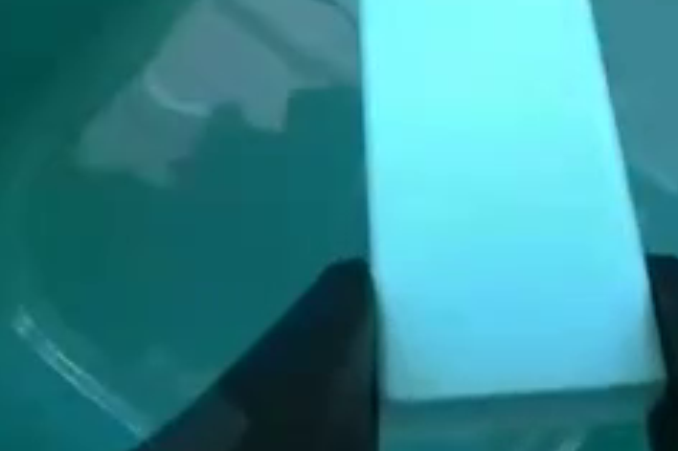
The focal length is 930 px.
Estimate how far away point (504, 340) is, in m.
0.095
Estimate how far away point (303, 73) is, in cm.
21.2
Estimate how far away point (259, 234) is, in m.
0.209
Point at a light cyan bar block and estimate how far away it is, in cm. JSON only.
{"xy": [484, 156], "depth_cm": 10.5}
